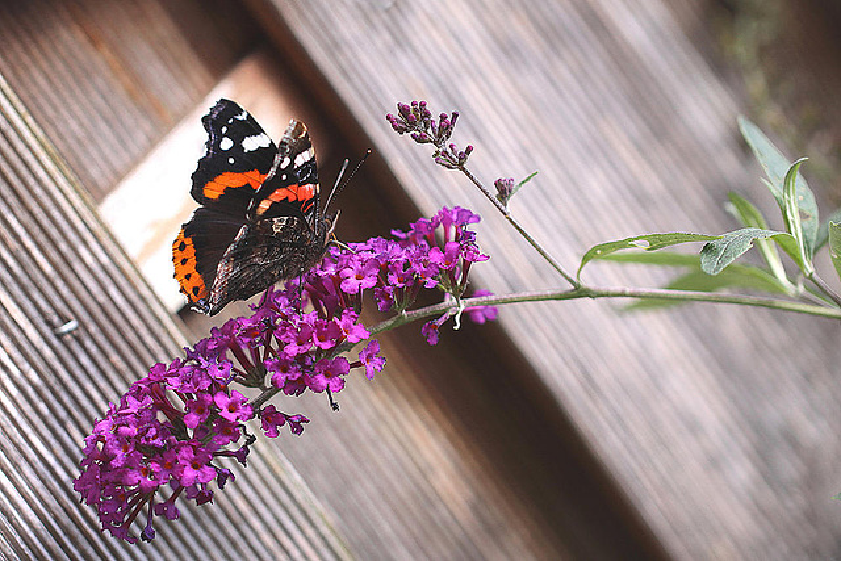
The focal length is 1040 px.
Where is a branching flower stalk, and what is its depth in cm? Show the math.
Position in the image: (267, 365)
Opposite edges: (86, 499), (476, 220)
Apparent size = √((476 − 86)² + (499 − 220)²) = 480 px
Physical size ≈ 8.6 cm
Distance = focal length × physical size ÷ apparent size = 1040 × 8.6 ÷ 480 = 18.6 cm
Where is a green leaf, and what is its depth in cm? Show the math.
Position in the image: (716, 284)
Opposite edges: (626, 308), (773, 276)
Apparent size = √((773 − 626)² + (308 − 276)²) = 150 px
Physical size ≈ 3.5 cm
Distance = focal length × physical size ÷ apparent size = 1040 × 3.5 ÷ 150 = 24.3 cm
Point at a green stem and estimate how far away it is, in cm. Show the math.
Position in the image: (521, 229)
Opposite edges: (461, 167), (577, 287)
Apparent size = √((577 − 461)² + (287 − 167)²) = 167 px
Physical size ≈ 3.1 cm
Distance = focal length × physical size ÷ apparent size = 1040 × 3.1 ÷ 167 = 19.3 cm
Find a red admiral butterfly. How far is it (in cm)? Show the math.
Position in the image: (249, 210)
Opposite edges: (214, 313), (291, 121)
Apparent size = √((291 − 214)² + (313 − 121)²) = 207 px
Physical size ≈ 4.0 cm
Distance = focal length × physical size ÷ apparent size = 1040 × 4.0 ÷ 207 = 20.1 cm
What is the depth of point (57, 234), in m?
0.22
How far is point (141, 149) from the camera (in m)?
0.24
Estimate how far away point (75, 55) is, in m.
0.24
